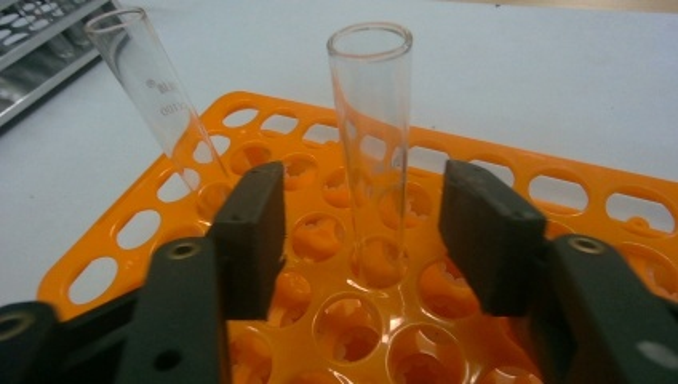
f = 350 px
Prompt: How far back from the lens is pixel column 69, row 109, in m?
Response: The camera is 0.281 m from pixel column 69, row 109.

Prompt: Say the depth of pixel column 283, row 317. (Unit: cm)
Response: 10.4 cm.

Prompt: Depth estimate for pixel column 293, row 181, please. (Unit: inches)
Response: The depth is 5.3 in.

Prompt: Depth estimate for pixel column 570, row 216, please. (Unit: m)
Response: It's about 0.108 m away.

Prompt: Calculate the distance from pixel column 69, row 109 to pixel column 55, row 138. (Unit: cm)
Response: About 3.4 cm, straight-line.

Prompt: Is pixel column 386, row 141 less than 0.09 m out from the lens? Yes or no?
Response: Yes.

